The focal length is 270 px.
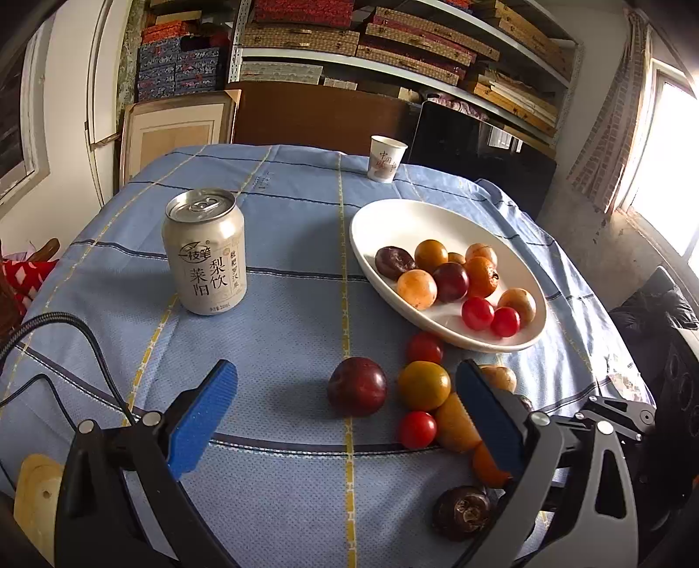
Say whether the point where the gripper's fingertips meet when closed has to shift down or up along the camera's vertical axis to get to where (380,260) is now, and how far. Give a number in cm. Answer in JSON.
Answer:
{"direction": "up", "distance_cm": 6.2}

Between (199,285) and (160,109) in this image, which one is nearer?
(199,285)

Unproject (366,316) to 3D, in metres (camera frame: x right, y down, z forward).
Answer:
(0.018, 0.025, 0.241)

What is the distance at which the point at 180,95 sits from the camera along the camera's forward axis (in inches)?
34.79

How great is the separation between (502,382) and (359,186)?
400 mm

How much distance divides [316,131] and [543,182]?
1359 mm

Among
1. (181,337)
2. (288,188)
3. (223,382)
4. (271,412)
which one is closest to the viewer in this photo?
(223,382)

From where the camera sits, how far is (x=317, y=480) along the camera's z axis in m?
0.134

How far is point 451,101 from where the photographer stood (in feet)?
3.593

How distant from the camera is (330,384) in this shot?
16.4cm

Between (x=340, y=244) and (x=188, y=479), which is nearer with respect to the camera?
(x=188, y=479)

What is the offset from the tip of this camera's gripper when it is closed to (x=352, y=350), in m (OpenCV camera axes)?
(0.005, 0.015, 0.081)

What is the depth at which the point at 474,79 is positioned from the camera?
95.8 centimetres

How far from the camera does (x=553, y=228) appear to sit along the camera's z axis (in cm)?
131.3

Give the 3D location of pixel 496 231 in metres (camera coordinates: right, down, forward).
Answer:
(0.295, -0.112, 0.462)

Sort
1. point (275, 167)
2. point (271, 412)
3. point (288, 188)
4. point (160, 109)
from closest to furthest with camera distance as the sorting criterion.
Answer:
1. point (271, 412)
2. point (288, 188)
3. point (275, 167)
4. point (160, 109)

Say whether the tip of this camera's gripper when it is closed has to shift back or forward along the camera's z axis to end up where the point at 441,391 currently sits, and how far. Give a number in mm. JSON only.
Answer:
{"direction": "forward", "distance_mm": 35}

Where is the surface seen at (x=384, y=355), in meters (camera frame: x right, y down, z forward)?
(0.032, 0.055, 0.215)

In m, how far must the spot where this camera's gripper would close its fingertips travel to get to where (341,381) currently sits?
0.036

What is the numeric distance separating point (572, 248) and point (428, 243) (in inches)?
62.19

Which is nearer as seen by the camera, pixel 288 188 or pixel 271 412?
pixel 271 412

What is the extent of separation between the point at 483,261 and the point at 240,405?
0.263 m

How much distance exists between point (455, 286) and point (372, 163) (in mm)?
345

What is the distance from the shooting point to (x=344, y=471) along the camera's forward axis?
5.55 inches

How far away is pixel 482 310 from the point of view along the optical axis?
226mm

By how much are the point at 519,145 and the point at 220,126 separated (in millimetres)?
1538

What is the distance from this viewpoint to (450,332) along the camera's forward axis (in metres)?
0.193
